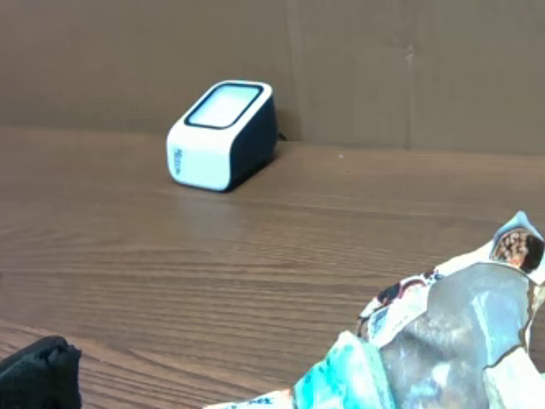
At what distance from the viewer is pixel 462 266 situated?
1.019 feet

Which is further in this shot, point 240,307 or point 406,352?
point 240,307

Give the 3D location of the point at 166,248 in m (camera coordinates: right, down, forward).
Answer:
(-0.093, 0.039, 0.508)

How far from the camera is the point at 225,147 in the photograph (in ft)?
1.875

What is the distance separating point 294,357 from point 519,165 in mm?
352

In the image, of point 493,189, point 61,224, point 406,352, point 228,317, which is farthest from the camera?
point 61,224

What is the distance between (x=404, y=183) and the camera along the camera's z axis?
0.557 meters

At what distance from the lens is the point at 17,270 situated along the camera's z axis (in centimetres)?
51.3

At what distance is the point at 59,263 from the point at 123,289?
88mm

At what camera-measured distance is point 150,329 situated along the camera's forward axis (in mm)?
411

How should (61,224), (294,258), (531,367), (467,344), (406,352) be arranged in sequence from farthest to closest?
(61,224)
(294,258)
(406,352)
(467,344)
(531,367)

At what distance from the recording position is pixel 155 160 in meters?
0.712

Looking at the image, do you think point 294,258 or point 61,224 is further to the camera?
point 61,224

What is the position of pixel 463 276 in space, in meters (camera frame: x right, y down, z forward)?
(0.109, 0.041, 0.294)

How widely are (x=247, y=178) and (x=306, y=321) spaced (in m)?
0.263

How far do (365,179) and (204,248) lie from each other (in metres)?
0.190

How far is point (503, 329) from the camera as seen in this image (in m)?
0.241

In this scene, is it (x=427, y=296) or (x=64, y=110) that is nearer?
(x=427, y=296)

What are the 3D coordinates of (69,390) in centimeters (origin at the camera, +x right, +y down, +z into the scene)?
(-3.5, 3.2, 10.1)

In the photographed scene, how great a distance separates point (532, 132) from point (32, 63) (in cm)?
74.6

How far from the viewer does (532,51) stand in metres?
0.521

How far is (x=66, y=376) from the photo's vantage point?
0.328ft

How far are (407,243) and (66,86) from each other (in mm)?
633
